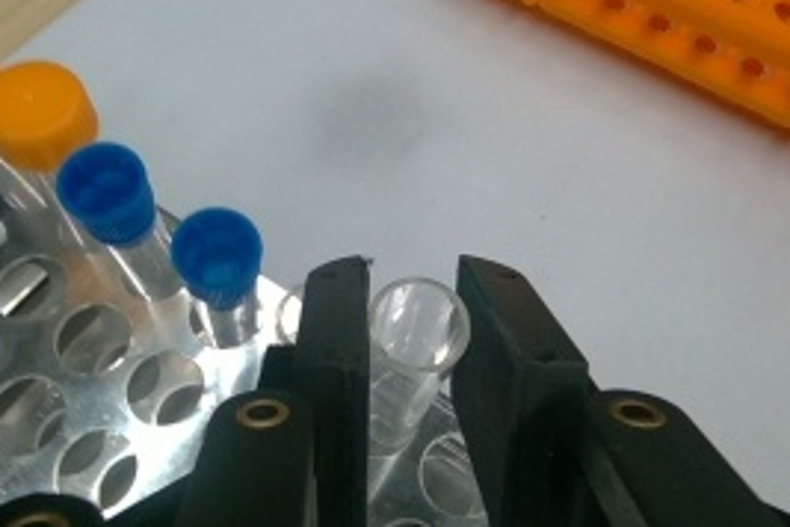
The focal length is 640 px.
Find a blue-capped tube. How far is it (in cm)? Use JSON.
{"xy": [214, 247], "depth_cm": 11.8}
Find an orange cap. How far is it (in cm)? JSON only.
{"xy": [39, 122], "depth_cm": 12.6}
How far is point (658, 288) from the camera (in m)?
0.252
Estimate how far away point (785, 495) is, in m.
0.218
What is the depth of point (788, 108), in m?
0.268
